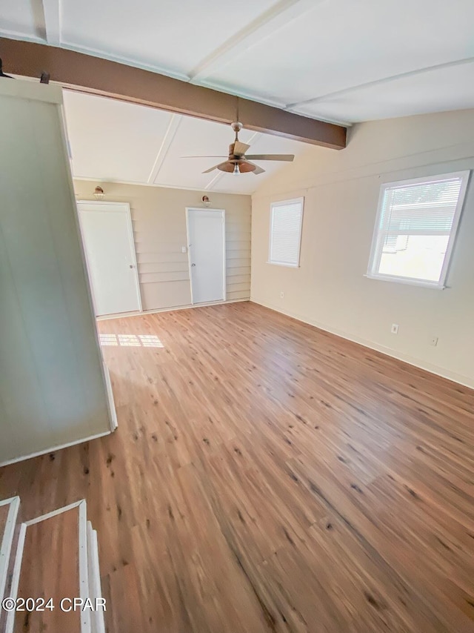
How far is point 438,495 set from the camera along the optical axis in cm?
156

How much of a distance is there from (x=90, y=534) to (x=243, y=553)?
0.79 m

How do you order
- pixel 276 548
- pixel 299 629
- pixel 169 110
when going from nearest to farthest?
pixel 299 629 → pixel 276 548 → pixel 169 110

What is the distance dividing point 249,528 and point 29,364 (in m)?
1.70

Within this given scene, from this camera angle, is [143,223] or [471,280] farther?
[143,223]

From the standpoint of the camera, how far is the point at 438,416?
2264 millimetres

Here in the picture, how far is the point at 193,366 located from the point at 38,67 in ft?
9.66

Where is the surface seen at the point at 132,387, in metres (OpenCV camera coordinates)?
(-1.11, 0.75, 2.69)

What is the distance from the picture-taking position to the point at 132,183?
4551 millimetres

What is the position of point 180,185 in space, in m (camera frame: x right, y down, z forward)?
(-1.09, -2.51, 4.86)

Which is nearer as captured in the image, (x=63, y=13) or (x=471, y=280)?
(x=63, y=13)

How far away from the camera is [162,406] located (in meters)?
2.39

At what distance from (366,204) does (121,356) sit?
390cm

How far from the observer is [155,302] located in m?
5.32

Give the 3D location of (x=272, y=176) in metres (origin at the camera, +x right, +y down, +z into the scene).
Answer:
(0.69, -2.74, 4.97)

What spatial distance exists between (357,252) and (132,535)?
12.6 ft

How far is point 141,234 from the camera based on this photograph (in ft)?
15.9

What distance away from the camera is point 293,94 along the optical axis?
8.36 ft

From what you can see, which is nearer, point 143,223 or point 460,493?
point 460,493

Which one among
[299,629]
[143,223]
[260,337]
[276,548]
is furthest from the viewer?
[143,223]

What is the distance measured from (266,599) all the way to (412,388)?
7.93 ft

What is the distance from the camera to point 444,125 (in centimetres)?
260

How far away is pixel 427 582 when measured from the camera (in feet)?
3.81
